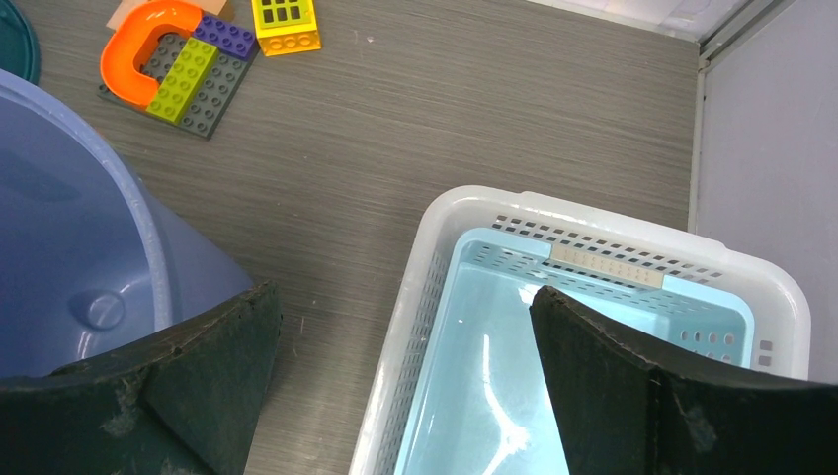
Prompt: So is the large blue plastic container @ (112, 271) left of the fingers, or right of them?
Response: left

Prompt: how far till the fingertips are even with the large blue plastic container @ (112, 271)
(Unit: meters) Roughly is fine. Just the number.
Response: 0.15

